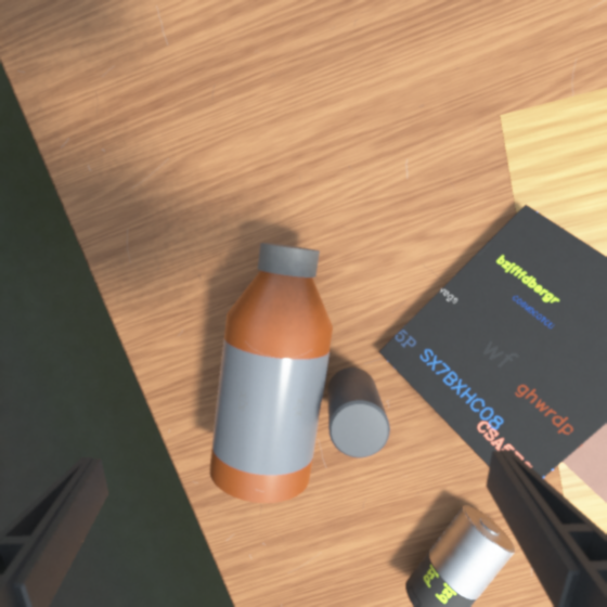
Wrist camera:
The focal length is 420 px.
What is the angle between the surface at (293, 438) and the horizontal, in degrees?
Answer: 34
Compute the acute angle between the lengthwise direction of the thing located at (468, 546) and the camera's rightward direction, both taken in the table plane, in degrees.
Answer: 59
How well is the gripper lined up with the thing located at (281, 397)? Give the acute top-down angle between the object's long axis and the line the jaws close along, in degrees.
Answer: 81
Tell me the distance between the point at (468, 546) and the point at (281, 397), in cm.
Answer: 14.1
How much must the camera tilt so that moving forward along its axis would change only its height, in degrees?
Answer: 9
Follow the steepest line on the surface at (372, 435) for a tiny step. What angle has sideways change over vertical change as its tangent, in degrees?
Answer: 90
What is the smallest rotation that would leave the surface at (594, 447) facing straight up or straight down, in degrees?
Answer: 0
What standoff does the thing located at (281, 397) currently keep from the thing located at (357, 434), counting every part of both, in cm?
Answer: 0.4
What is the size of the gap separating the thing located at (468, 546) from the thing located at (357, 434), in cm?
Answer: 7.9
